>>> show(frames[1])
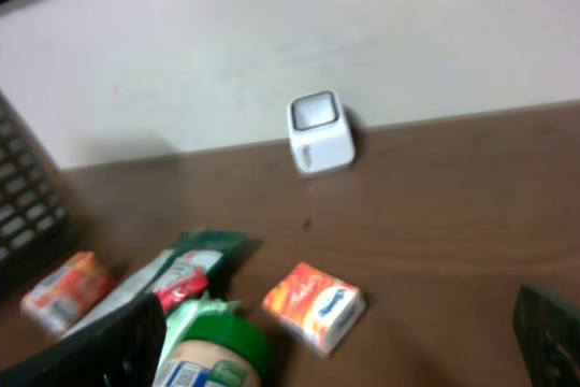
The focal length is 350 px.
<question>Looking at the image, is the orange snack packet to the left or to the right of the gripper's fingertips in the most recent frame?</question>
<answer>left</answer>
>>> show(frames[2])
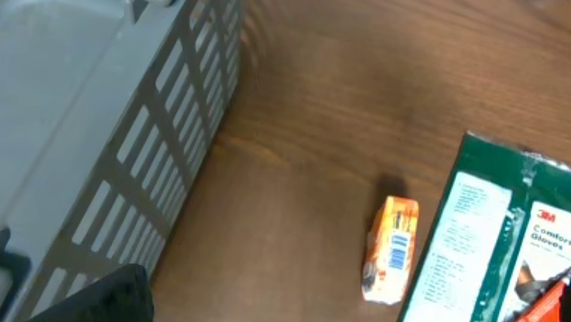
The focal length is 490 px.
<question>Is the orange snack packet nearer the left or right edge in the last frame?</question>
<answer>right</answer>
